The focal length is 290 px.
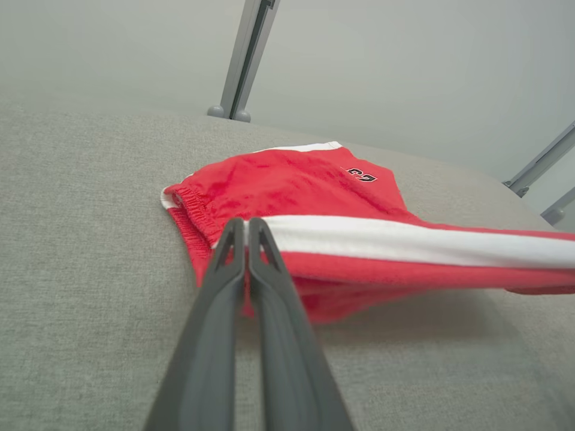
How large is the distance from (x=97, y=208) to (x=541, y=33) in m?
1.022

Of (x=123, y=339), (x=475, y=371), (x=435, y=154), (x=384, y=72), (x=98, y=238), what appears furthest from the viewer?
(x=435, y=154)

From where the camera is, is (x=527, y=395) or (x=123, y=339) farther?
(x=527, y=395)

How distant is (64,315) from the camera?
162 millimetres

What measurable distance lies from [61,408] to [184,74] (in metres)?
0.642

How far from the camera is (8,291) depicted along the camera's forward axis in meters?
0.158

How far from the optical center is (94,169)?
24.5cm

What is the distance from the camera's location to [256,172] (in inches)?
12.03

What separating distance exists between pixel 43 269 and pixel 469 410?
0.319 meters

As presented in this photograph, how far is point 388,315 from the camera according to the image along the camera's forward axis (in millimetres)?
255

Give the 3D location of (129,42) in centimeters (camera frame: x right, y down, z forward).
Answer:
(-31.9, -35.1, 54.3)

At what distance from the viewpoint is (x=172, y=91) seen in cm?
63.6

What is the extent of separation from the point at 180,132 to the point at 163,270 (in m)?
0.202

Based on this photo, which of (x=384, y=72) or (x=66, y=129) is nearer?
(x=66, y=129)

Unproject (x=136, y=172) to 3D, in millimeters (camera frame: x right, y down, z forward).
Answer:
(-142, -41, 261)

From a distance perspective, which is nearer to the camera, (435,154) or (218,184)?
(218,184)

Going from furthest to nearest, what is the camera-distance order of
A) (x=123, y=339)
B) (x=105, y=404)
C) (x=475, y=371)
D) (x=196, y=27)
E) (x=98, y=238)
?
(x=196, y=27)
(x=475, y=371)
(x=98, y=238)
(x=123, y=339)
(x=105, y=404)

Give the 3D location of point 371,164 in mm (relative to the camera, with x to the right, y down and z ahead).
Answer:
(113, -69, 411)

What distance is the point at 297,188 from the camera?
0.984 ft

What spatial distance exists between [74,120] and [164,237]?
19.7cm

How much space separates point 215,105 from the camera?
2.253 ft

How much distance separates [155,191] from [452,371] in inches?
11.32

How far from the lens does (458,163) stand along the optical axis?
1.008 m
